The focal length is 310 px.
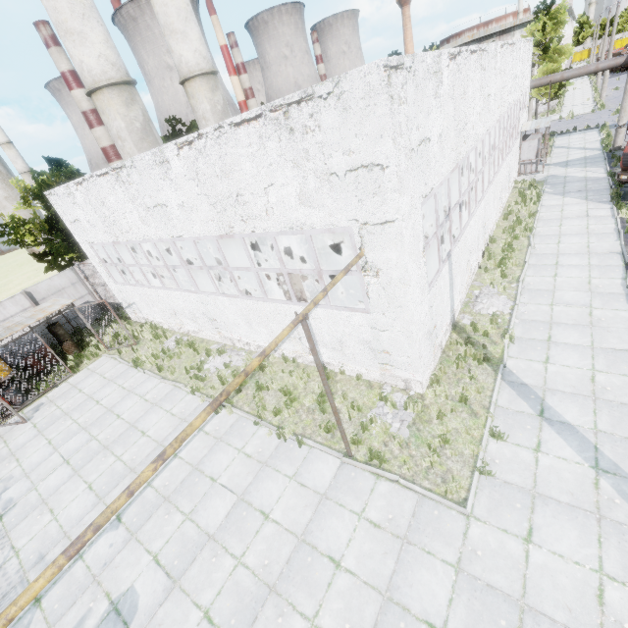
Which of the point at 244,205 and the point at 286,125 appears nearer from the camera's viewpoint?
the point at 286,125

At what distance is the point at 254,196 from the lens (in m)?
8.38

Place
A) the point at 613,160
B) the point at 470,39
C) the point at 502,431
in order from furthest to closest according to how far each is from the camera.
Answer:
1. the point at 470,39
2. the point at 613,160
3. the point at 502,431

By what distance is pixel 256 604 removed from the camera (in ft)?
20.2

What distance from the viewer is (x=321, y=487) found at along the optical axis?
7.73 m

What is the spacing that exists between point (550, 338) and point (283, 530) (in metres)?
9.40

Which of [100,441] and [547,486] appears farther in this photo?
[100,441]

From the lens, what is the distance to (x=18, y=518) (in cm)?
945

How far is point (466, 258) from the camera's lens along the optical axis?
472 inches

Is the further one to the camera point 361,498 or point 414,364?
point 414,364

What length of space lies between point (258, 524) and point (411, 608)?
358 cm

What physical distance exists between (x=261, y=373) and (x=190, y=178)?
7071mm

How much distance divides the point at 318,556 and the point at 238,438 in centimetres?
418

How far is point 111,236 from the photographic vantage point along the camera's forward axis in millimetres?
14594

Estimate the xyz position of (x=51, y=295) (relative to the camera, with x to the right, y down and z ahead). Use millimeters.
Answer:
(-16235, -1123, 19422)

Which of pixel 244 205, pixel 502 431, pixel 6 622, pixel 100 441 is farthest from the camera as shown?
pixel 100 441

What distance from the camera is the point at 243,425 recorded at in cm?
1010

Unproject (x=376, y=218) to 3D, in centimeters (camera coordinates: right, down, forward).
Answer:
(136, -208, 683)

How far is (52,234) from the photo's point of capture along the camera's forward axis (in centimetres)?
2191

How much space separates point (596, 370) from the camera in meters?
8.38

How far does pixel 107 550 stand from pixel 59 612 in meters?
1.23

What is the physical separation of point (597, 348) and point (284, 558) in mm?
9909

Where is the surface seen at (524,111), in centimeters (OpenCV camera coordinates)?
(1491, -1436, 2225)
